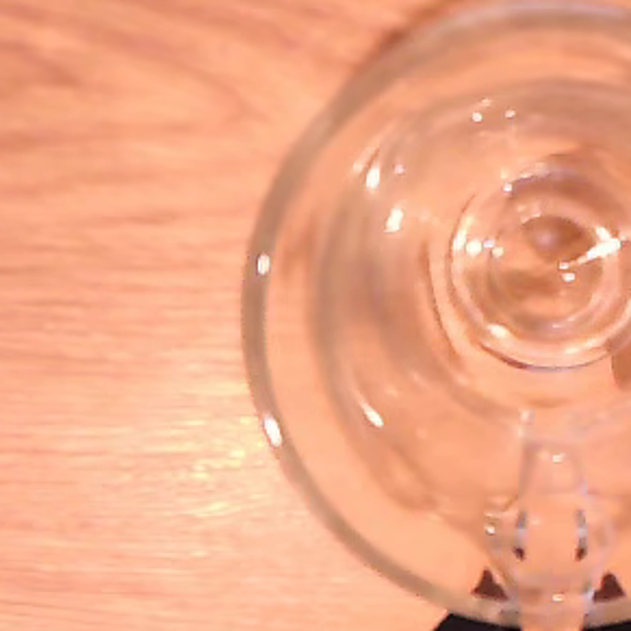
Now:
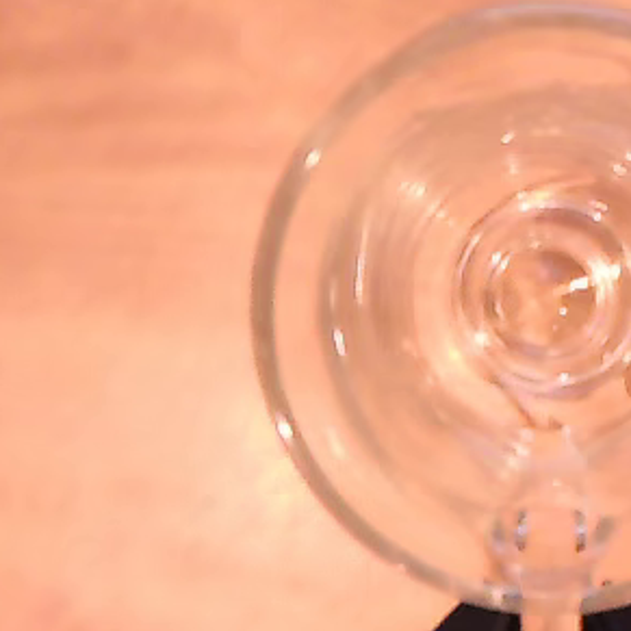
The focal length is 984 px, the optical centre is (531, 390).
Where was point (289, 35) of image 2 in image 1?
[24, 20]
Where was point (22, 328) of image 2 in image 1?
out of view
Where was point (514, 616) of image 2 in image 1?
on the gripper
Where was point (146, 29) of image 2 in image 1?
out of view
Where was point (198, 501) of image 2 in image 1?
[21, 520]
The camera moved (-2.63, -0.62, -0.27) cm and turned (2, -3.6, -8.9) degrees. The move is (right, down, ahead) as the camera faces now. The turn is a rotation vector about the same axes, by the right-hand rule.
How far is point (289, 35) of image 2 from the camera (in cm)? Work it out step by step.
Same point in image 1: (24, 20)
Lens distortion: small
With the camera's turn undone = (24, 20) rotated by (-2, 3.6, 8.9) degrees = (163, 2)
Parallax in x = 163 - 289 = -126 px
Pixels from centre = 163 - 531 = -368 px
Depth = (focal length * move right - pixels from centre * move ahead) / parallax = (984 * (-2.63) - (-368) * (-0.27)) / (-126) = (-2587.92 - 99.36) / (-126) = -2687.28 / (-126) = 21.3 cm
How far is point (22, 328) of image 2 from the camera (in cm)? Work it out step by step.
Same point in image 1: out of view, so can't triangulate
Estimated depth ~ 23.3 cm
